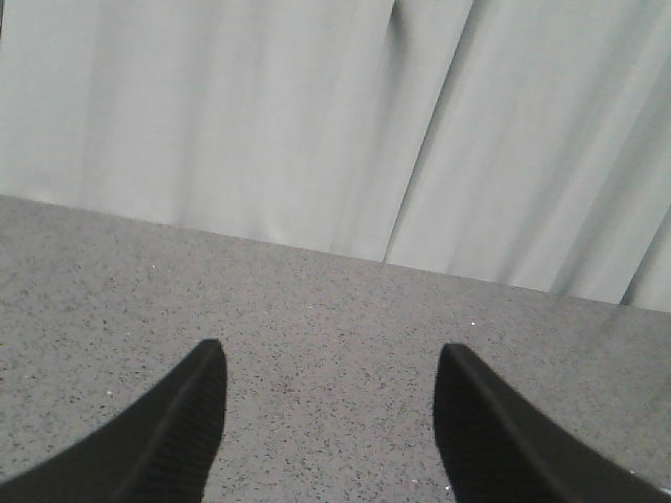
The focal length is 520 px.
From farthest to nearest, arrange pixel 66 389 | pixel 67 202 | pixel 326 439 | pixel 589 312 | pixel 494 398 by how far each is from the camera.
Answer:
pixel 589 312
pixel 67 202
pixel 326 439
pixel 66 389
pixel 494 398

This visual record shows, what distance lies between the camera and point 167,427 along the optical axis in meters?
0.076

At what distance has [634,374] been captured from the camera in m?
0.595

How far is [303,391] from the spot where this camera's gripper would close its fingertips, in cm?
30.7

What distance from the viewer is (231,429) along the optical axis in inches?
13.99

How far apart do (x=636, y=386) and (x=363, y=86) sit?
1.458ft

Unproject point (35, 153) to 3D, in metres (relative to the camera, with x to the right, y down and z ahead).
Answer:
(-0.290, -0.074, 0.503)

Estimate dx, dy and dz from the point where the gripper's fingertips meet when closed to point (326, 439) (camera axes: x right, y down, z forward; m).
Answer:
(-0.006, 0.117, 0.257)

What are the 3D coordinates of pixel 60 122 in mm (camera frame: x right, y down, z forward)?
(-259, -102, 491)

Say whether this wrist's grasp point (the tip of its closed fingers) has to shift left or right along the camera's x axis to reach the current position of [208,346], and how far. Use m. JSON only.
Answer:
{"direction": "left", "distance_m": 0.025}

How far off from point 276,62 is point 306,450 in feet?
1.202

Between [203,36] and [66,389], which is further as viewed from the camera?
[203,36]

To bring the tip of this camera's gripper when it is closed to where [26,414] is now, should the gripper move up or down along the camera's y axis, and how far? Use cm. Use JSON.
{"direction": "down", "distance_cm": 7.9}

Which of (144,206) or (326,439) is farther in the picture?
(144,206)

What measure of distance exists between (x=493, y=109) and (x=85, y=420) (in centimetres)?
49.2

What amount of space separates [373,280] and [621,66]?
0.378 meters

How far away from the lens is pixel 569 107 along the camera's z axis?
62.6cm

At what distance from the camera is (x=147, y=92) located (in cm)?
49.6

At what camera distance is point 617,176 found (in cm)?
69.0

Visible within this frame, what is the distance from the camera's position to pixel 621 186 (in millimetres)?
695

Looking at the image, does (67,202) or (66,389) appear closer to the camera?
(66,389)

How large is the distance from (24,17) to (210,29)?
0.155 metres

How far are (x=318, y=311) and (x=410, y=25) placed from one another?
306 millimetres

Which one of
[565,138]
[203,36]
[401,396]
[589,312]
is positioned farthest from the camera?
[589,312]

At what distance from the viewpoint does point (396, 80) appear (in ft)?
1.827

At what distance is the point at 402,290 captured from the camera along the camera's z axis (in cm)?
60.0

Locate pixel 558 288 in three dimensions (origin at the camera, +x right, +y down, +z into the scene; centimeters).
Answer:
(31.8, 8.3, 74.5)
